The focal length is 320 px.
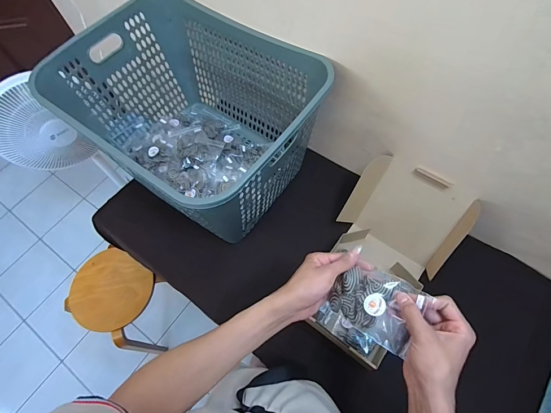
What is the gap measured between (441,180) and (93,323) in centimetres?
116.7

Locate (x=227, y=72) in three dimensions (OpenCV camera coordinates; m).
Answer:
(-0.137, -0.382, 0.902)

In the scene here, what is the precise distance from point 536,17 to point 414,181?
39.1 centimetres

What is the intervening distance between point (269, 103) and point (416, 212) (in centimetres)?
48.5

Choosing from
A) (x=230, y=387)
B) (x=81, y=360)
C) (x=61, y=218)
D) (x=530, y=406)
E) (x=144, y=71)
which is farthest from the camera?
(x=61, y=218)

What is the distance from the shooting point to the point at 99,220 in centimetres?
93.3

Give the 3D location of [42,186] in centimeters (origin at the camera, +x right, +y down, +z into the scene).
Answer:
(-137.9, -11.9, 187.7)

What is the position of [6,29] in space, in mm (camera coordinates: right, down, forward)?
(-1210, -799, 1426)

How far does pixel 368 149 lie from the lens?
31.87 inches

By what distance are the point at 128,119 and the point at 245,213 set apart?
1.616ft

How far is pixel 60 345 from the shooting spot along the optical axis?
153.4 cm

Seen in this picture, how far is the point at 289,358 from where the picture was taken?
73.6cm

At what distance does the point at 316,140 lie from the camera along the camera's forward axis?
0.87m

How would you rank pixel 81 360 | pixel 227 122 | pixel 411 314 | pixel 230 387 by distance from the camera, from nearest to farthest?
1. pixel 411 314
2. pixel 230 387
3. pixel 227 122
4. pixel 81 360

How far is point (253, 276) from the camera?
2.982ft

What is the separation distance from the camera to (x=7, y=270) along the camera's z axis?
1680 mm

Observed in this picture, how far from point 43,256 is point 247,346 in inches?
69.79

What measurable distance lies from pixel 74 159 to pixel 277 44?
0.84 meters

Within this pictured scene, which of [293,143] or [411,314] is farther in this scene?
[293,143]

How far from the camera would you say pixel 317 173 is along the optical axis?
898 millimetres

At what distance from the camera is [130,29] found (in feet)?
2.63

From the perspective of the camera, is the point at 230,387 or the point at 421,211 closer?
the point at 230,387

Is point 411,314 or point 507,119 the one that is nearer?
point 411,314
